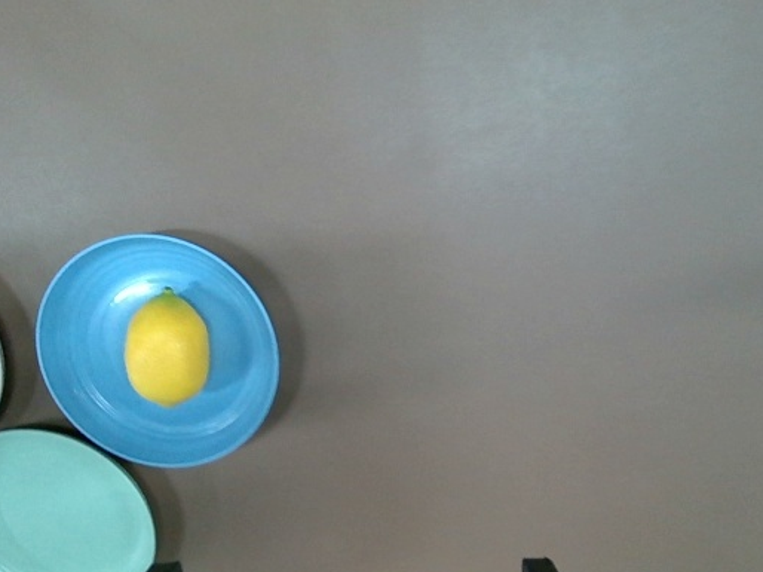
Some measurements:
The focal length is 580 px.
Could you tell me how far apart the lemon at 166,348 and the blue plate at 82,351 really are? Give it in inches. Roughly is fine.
4 in
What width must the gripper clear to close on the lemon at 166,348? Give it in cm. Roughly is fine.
6 cm
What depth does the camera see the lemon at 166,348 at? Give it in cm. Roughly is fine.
43 cm
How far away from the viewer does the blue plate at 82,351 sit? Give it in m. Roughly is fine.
0.48 m
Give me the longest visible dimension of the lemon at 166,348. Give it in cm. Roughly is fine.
9 cm
